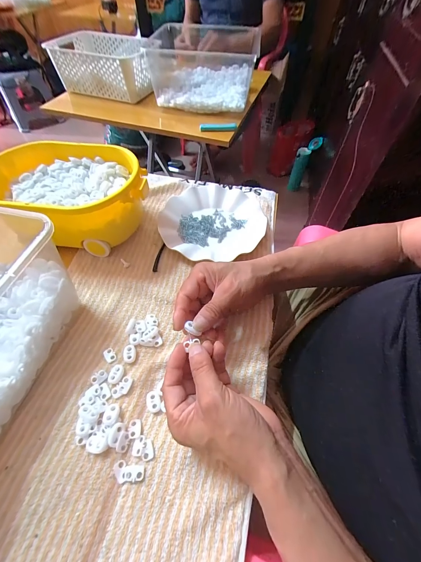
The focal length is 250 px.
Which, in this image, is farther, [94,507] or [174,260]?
[174,260]

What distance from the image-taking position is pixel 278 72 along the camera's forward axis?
1.538m

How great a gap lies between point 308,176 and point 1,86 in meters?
1.870

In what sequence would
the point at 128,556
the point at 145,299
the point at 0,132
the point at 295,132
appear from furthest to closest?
the point at 0,132
the point at 295,132
the point at 145,299
the point at 128,556

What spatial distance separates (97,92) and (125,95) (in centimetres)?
10.8

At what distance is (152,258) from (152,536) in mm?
324

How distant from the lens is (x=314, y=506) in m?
0.191

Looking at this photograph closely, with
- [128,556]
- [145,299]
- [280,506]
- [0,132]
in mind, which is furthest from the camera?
[0,132]

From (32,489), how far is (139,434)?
10.8cm

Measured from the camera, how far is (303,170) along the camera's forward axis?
4.129 feet

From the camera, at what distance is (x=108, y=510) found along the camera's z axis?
23.2 cm

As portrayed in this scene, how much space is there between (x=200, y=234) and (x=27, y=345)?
286 millimetres

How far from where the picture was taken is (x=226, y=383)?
0.886 ft

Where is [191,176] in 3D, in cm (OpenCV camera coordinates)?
(-9.9, -54.2, 128.3)

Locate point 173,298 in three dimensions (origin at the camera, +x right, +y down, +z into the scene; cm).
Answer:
(-5.4, 2.6, 36.0)

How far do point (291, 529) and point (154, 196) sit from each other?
0.503 meters

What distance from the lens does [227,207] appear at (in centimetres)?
46.8

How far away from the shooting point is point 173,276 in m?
0.385

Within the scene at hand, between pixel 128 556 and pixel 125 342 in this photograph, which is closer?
pixel 128 556

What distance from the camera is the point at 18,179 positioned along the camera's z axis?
1.329 ft

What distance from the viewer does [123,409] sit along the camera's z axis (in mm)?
281

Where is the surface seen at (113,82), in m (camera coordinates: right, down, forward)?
(-0.283, -0.579, 0.717)

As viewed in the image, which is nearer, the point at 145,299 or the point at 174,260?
the point at 145,299
